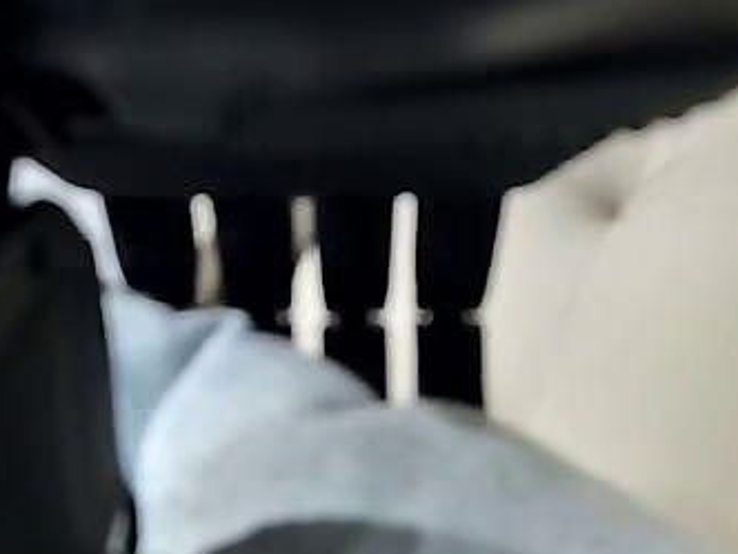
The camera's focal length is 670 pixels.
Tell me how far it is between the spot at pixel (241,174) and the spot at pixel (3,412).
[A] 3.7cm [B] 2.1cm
A
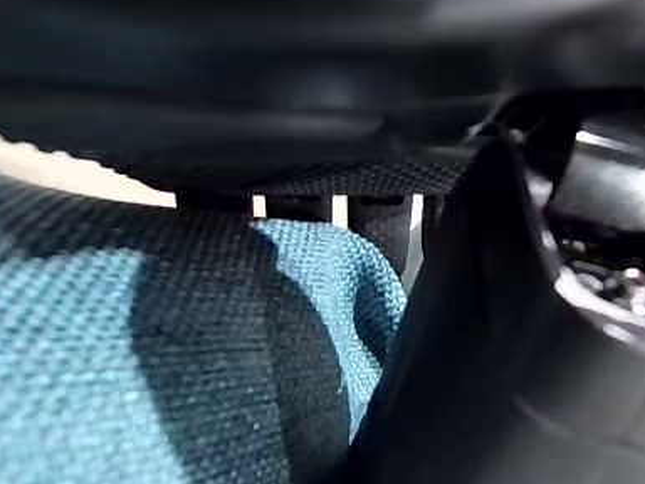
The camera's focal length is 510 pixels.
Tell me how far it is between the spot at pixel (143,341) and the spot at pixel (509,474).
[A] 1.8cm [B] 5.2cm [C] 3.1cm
B
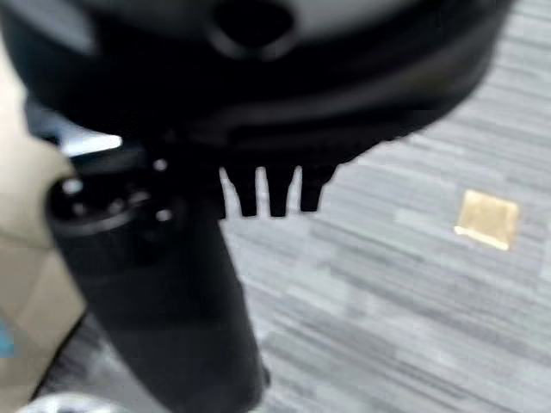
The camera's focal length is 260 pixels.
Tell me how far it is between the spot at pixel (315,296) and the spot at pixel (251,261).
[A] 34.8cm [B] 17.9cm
B
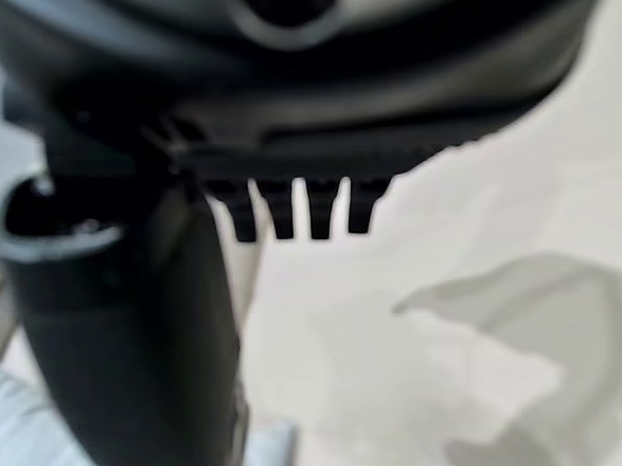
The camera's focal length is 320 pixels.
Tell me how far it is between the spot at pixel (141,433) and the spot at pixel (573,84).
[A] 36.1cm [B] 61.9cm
A
